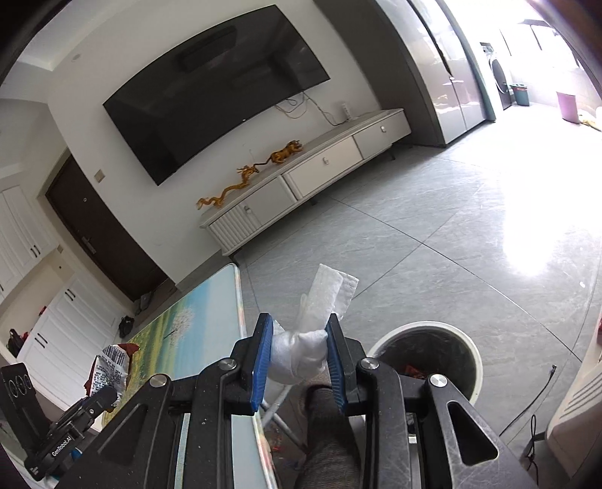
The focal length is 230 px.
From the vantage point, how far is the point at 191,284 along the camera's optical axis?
1.832 meters

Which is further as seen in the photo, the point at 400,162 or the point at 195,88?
the point at 400,162

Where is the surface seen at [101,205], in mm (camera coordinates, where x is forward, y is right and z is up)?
(1797, -2132, 622)

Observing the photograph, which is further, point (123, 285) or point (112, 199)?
point (123, 285)

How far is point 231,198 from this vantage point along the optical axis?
151.1 cm

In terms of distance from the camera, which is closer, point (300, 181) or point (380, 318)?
point (380, 318)

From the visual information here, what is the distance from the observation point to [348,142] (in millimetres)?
1495

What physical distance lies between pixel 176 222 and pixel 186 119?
0.798m

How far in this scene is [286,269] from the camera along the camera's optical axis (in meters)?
1.320

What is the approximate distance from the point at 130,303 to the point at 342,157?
2844mm

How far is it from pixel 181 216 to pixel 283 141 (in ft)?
3.229

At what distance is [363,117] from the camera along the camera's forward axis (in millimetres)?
1595

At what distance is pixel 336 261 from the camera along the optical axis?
1.143 meters

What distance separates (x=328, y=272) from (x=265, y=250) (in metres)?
1.513

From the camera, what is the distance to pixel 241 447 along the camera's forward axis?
215mm

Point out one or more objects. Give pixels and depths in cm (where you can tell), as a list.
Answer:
- bin (432, 361): 44.4 cm
- wrapper (112, 361)
- crumpled white tissue (312, 331): 11.1 cm

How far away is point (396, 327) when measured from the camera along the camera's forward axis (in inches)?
28.46

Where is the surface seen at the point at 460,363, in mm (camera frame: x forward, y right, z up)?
(346, 328, -204)
